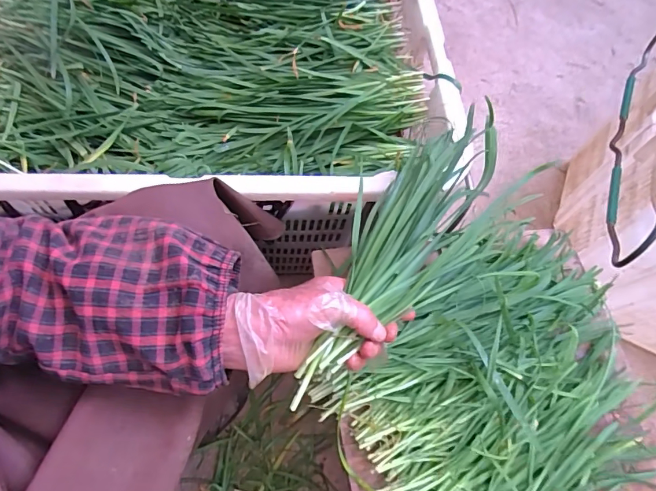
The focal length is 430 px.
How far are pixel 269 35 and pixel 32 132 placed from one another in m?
0.360

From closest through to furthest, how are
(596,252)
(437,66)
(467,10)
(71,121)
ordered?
1. (71,121)
2. (437,66)
3. (596,252)
4. (467,10)

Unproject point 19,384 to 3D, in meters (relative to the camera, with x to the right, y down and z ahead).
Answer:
(-0.263, 0.118, 0.364)

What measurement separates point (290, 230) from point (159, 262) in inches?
11.24

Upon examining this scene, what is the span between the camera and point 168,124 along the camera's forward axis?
23.11 inches

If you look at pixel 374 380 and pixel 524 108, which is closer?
pixel 374 380

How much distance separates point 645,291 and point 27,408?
0.787 metres

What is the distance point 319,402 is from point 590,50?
3.822 ft

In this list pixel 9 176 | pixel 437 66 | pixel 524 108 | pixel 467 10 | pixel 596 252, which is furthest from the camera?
pixel 467 10

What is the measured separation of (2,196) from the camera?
0.434m

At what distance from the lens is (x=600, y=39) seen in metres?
1.140

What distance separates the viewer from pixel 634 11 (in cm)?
118.3

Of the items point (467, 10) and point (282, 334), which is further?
point (467, 10)

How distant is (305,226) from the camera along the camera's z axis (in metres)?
0.598

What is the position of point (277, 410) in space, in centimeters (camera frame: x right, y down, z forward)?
(-8.4, 26.4, 70.6)

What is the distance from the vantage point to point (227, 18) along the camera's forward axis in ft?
2.187

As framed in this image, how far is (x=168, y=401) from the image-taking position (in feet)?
1.249

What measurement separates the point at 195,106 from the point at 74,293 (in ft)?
1.202

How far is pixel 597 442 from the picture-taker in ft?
1.558

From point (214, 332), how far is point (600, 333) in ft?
1.525

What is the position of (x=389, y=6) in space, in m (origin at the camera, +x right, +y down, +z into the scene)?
(0.098, -0.390, 0.694)

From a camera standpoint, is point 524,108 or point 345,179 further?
point 524,108

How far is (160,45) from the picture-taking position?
1.996ft
